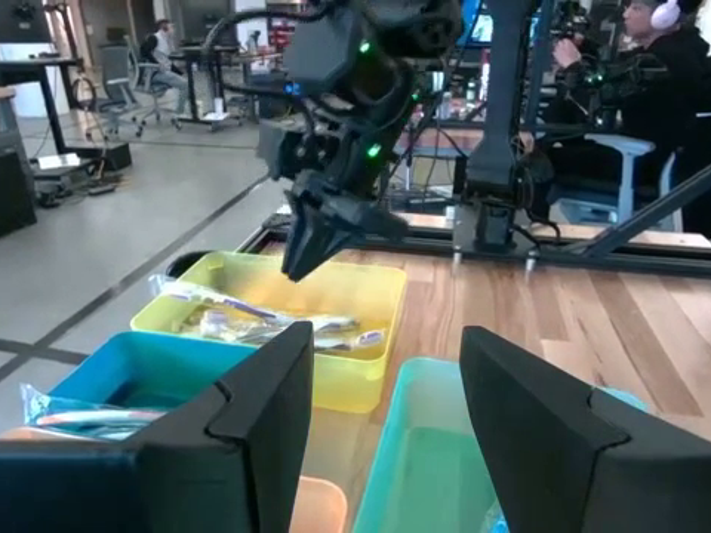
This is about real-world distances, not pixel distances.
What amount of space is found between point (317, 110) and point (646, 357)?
44.2 centimetres

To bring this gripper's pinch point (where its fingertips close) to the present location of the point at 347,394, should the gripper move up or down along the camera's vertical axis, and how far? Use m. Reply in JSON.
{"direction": "down", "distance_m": 0.099}

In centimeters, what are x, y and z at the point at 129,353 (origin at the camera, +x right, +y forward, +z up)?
(-21.8, 45.5, -8.4)

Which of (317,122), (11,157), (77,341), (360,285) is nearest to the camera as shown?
(317,122)

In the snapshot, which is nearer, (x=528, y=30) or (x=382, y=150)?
(x=382, y=150)

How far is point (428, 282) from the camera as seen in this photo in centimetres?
69.3

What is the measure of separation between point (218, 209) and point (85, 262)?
1041mm

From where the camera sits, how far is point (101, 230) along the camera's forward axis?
316.4 centimetres

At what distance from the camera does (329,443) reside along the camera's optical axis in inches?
16.48

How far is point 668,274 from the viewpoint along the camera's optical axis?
27.92 inches

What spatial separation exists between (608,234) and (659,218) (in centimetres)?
6.8

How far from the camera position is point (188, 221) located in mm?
3297

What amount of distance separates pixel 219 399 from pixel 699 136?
1.953 meters

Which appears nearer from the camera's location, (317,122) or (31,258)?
(317,122)

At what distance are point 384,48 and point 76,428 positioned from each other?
0.370 m

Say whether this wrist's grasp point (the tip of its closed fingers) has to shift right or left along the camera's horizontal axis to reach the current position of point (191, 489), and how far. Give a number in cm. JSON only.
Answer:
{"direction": "left", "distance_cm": 2.2}

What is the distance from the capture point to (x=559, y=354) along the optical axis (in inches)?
21.03

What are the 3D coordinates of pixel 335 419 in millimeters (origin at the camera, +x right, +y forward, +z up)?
(-19, 444, -143)

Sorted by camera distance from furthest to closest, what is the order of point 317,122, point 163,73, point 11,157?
point 163,73, point 11,157, point 317,122

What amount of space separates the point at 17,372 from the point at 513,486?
224.0cm

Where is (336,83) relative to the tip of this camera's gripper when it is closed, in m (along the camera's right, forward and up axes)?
(-0.022, 0.247, 0.156)

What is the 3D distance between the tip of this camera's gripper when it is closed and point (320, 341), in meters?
0.420

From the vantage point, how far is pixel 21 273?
102.31 inches

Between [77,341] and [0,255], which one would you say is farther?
[0,255]

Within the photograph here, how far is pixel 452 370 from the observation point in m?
0.432

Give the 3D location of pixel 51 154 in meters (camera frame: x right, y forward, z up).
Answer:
(-2.596, 4.006, 0.954)

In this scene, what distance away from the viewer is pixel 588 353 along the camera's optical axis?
53.7cm
